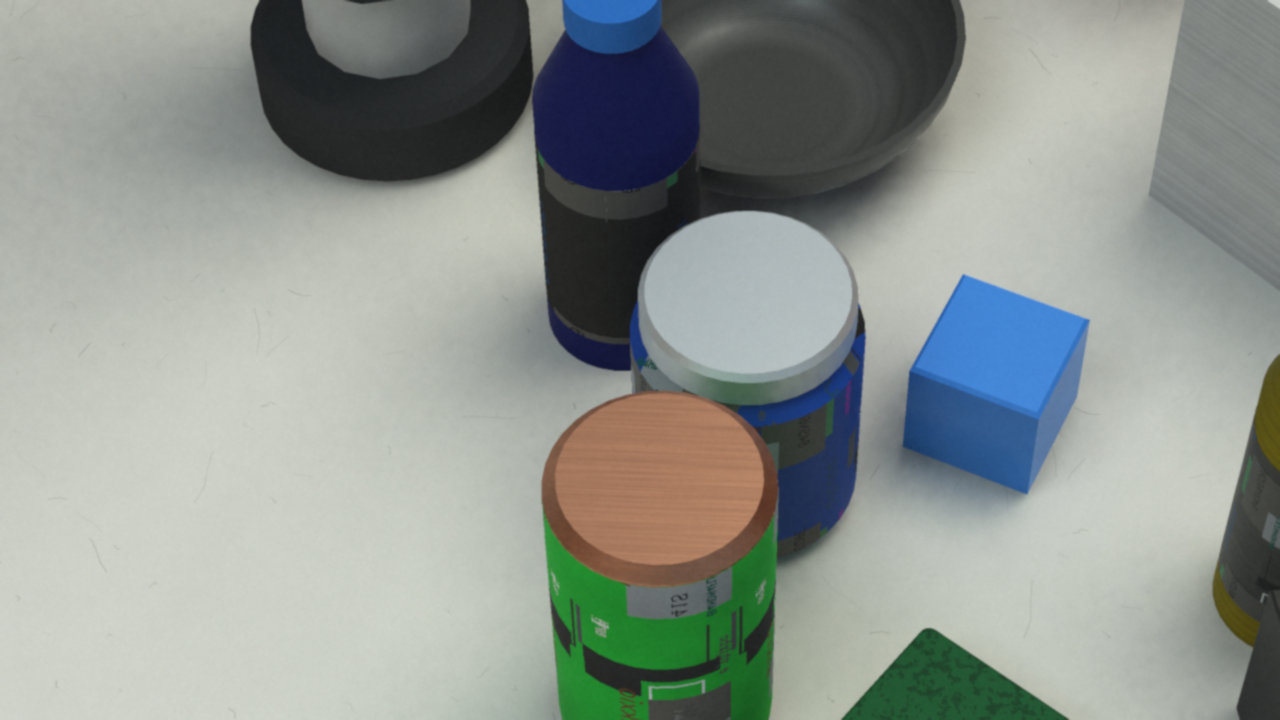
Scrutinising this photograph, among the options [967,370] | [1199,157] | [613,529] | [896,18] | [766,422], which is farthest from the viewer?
[896,18]

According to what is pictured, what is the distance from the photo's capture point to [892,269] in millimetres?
991

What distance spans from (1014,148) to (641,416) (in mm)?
273

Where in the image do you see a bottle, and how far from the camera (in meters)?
[611, 167], 0.883 meters

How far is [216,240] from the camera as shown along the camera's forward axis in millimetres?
1005

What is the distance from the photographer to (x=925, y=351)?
35.95 inches

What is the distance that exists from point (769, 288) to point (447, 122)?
0.607 ft

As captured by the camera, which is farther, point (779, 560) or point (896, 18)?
point (896, 18)

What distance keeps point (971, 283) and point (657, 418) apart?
16.8 centimetres

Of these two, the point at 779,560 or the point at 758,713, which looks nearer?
the point at 758,713

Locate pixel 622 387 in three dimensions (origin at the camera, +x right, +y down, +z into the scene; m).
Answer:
(-0.006, 0.009, 0.962)

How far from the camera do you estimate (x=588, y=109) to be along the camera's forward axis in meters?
0.87

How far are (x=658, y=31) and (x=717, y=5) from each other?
187 millimetres

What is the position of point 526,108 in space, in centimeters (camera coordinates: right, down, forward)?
(-4.1, -9.2, 104.0)

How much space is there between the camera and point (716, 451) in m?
0.80

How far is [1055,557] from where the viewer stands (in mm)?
917

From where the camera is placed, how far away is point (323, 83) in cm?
100.2

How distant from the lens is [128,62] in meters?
1.06

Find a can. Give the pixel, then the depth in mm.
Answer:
(662, 561), 774 mm
